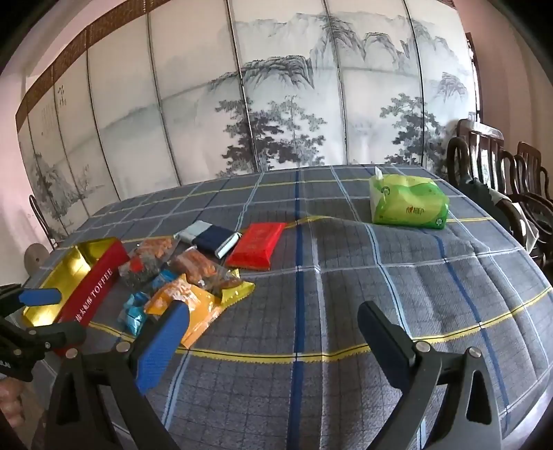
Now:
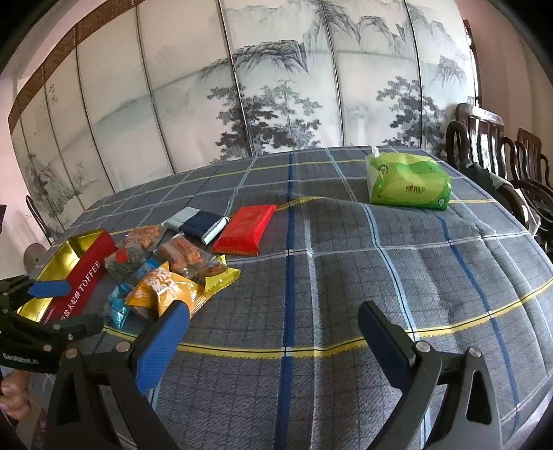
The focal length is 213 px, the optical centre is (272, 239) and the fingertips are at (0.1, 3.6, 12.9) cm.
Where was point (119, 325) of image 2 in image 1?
[135, 331]
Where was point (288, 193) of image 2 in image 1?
[295, 211]
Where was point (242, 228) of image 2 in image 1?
[254, 244]
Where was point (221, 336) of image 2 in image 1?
[236, 343]
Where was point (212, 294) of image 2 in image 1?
[228, 305]
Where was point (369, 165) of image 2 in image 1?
[373, 187]
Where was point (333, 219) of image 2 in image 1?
[339, 238]
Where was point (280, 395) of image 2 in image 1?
[292, 395]
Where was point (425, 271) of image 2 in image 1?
[422, 287]
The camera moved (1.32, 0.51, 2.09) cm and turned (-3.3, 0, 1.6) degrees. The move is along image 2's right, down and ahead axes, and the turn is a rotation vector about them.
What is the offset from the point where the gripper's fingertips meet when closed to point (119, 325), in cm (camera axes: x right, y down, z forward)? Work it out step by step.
In image 1: (135, 331)
Lens distortion: too large to triangulate
Depth by eye ≈ 16.9 cm
Right of the camera ≈ -16.4 cm
Down from the camera ≈ 9.2 cm
From the fingertips = (right, down, depth) - fingertips = (-16.4, 9.2, 16.9) - (0.1, 3.6, 12.9) = (-16.5, 5.6, 4.0) cm
If I closed now, would that point be between the fingertips? no
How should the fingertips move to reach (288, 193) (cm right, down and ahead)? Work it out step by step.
In image 1: (295, 211)
Lens distortion: small
Without the rotation = (295, 211) rotated by (3.3, 0, -1.6) degrees = (294, 198)
Parallax in x = 294 - 288 = 6 px, too small to triangulate
Depth by eye ≈ 33.0 cm
Right of the camera = (x - centre x) * depth / focal length = (288 - 272) * 33.0 / 213 = 2.5 cm
Down from the camera = (y - centre y) * depth / focal length = (193 - 239) * 33.0 / 213 = -7.1 cm
From the fingertips = (right, down, depth) - fingertips = (2.5, -7.1, 33.0) - (0.1, 3.6, 12.9) = (2.4, -10.7, 20.1) cm
If I closed now, would that point be between the fingertips? no
